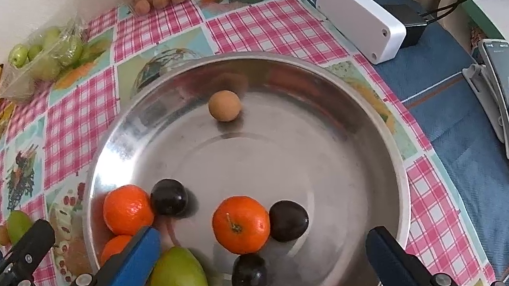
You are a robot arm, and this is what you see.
For this image, determine the depth of the metal bowl. I need it in millimeters. Digits only. 149
How much distance separates the camera from the central mandarin? I need it in millimeters. Digits only. 137
Grasp planning: width of the central mandarin? I need it in millimeters. Digits only. 35
Based on this photo, what's the distance between the central mandarin near column 241, row 224 and the white adapter block near column 362, row 19? I need it in millimeters. Digits only. 217
depth of the white adapter block
I need it in millimeters. Digits only. 198
